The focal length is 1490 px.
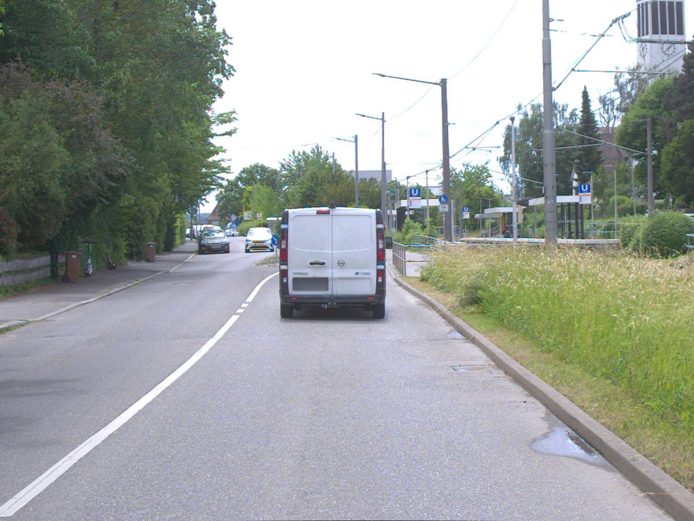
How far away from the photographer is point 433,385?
14.8m

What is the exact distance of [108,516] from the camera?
8.04 metres

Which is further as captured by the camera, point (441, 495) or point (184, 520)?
point (441, 495)

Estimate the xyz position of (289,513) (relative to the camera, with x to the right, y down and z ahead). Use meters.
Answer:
(-0.32, 1.37, 8.09)

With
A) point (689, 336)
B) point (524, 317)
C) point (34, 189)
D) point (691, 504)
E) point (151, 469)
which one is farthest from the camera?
point (34, 189)

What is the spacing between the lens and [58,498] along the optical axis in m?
8.58

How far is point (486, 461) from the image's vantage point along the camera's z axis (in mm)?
9988

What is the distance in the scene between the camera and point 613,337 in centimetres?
1554

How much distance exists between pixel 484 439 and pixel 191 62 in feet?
138

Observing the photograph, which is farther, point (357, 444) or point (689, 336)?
point (689, 336)

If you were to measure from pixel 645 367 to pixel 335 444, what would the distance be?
3.13m

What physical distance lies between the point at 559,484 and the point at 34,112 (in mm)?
30412

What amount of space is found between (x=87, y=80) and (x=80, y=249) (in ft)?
16.1

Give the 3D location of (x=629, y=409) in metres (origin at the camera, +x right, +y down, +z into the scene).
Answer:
(2.20, 1.15, 11.57)

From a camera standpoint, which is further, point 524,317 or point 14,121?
point 14,121

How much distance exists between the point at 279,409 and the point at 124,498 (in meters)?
4.35

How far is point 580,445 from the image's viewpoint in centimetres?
1066

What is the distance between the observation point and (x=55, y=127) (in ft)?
126

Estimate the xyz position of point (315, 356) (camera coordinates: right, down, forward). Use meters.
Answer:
(-0.37, 1.16, 17.98)

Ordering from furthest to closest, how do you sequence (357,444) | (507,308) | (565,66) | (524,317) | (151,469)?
(565,66) → (507,308) → (524,317) → (357,444) → (151,469)

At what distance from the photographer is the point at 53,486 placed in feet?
29.1

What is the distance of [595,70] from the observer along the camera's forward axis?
4032 centimetres

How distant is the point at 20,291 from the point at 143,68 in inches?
649
